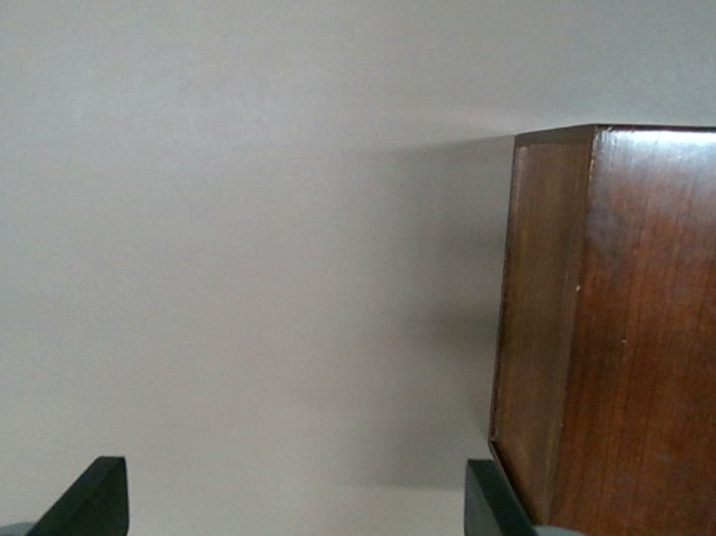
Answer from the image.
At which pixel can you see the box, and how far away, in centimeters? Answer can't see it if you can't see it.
(654,354), 42.0 cm
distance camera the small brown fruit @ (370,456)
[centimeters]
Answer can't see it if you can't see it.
can't see it
